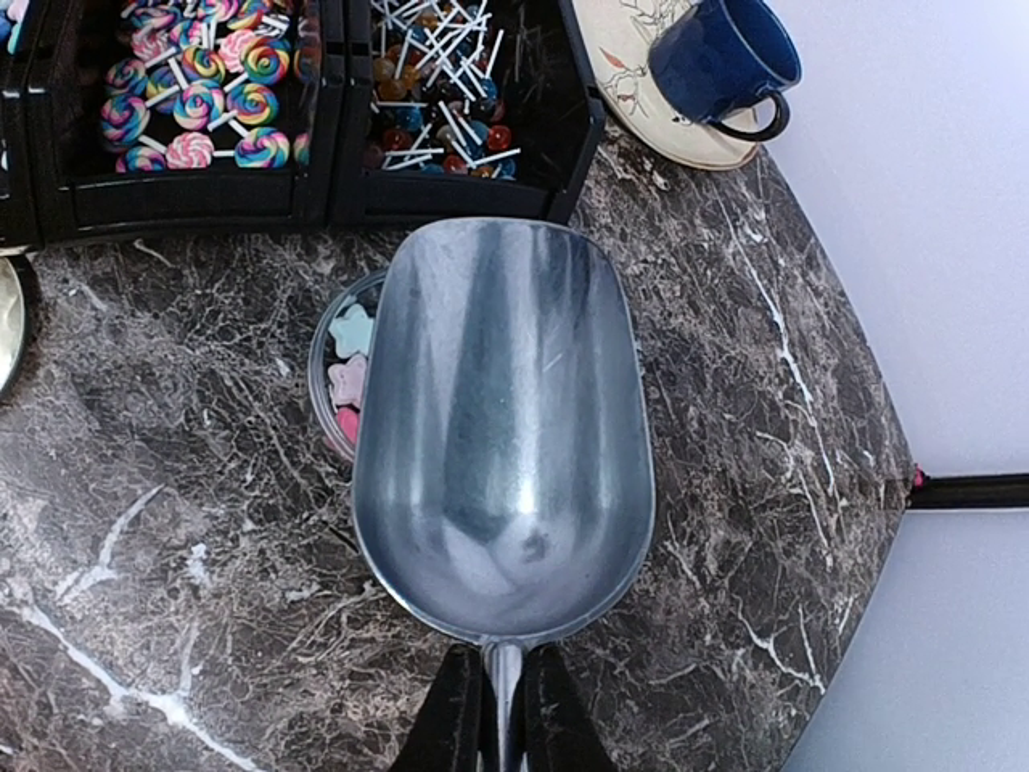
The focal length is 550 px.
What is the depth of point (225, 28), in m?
0.217
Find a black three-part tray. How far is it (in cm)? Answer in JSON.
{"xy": [61, 193], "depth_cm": 15.2}
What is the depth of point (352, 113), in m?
0.188
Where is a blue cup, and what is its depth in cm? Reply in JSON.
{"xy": [727, 57], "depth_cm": 29.8}
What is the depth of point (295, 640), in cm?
21.5
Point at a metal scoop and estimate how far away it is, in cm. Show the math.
Position in the image: (505, 470)
Edge pixels: (354, 495), (653, 495)
Apparent size = 653 - 354 = 299 px
Real size ≈ 5.7 cm
Distance from the camera = focal length × real size / apparent size = 550 × 5.7 / 299 = 10.5 cm
